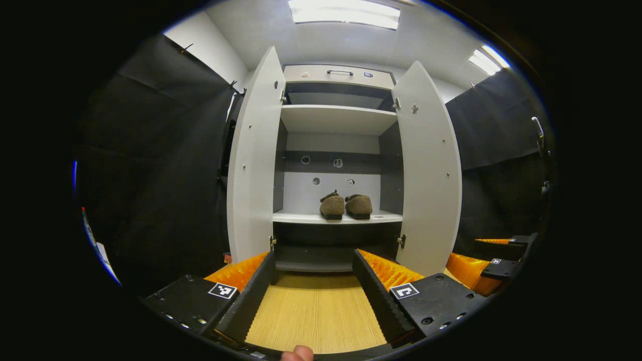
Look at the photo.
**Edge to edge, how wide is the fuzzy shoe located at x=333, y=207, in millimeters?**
88 mm

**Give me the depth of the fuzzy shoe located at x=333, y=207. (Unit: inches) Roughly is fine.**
20 in

